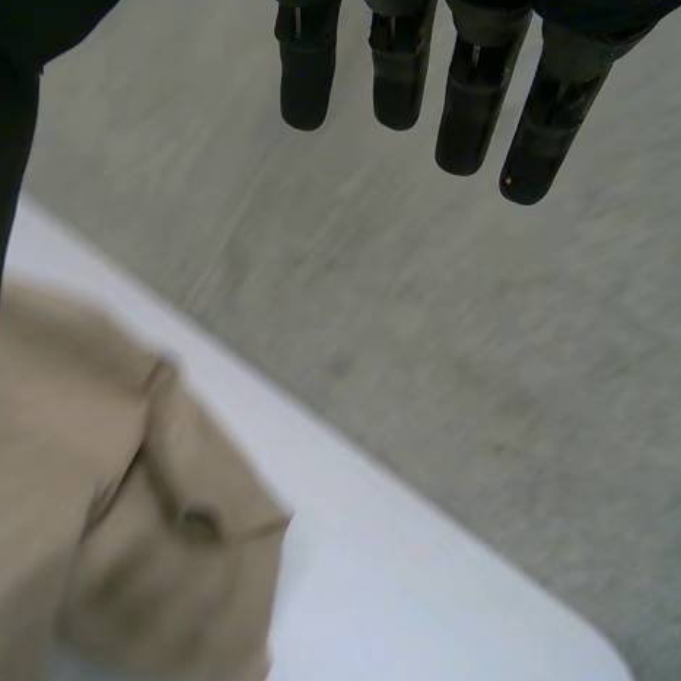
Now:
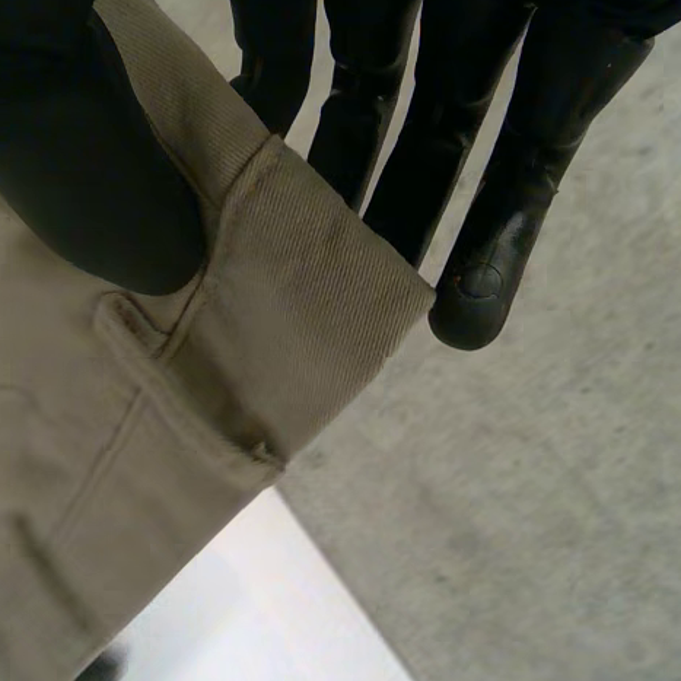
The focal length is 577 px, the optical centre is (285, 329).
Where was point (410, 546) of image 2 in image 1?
[460, 424]
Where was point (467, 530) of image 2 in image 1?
[514, 390]
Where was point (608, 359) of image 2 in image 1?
[616, 175]
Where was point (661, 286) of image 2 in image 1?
[653, 82]
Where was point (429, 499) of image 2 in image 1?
[468, 372]
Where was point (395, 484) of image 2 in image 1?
[430, 368]
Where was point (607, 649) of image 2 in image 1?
[679, 463]
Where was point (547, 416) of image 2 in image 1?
[567, 252]
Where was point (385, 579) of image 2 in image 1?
[444, 464]
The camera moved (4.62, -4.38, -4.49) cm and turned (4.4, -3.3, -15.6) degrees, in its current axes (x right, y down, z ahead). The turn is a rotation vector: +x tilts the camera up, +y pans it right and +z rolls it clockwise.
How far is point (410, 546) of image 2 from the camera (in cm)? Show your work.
Same point in image 1: (460, 424)
Lens distortion: small
Without the rotation = (460, 424) rotated by (-4.4, 3.3, 15.6) degrees = (461, 522)
Shift in x = 461 - 410 = 51 px
Pixels from centre = 461 - 285 = 176 px
Depth = (focal length · move right - pixels from centre · move ahead) / shift = (577 · 4.62 - 176 · (-4.49)) / 51 = (2665.74 - (-790.24)) / 51 = 3455.98 / 51 = 67.8 cm
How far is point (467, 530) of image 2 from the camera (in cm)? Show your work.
Same point in image 1: (514, 390)
Lens distortion: small
Without the rotation = (514, 390) rotated by (-4.4, 3.3, 15.6) degrees = (525, 503)
Shift in x = 525 - 467 = 58 px
Pixels from centre = 525 - 285 = 240 px
Depth = (focal length · move right - pixels from centre · move ahead) / shift = (577 · 4.62 - 240 · (-4.49)) / 58 = (2665.74 - (-1077.6)) / 58 = 3743.34 / 58 = 64.5 cm
